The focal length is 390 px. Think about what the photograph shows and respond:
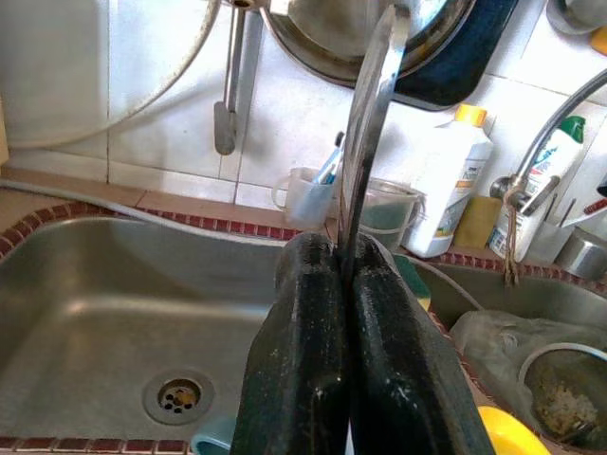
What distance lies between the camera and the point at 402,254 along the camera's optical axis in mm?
588

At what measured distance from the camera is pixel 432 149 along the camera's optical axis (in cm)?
55.4

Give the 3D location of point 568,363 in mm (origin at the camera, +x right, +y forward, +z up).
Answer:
(405, 592, -214)

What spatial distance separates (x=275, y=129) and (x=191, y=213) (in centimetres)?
17.6

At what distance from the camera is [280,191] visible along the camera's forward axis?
61.0cm

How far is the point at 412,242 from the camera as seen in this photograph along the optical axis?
23.25 inches

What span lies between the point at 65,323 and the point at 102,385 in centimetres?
10.6

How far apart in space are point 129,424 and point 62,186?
331 millimetres

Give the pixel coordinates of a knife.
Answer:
[365,142]

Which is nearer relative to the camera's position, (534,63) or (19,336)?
(19,336)

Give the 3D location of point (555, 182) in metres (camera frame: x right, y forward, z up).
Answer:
(0.373, 0.573, 0.066)

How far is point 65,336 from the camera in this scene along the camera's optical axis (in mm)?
499

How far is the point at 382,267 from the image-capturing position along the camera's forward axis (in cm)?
7.7

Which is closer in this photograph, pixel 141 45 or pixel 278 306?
pixel 278 306

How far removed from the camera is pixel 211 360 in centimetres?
52.9

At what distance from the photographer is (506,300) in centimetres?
66.2

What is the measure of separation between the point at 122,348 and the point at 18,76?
0.383 metres
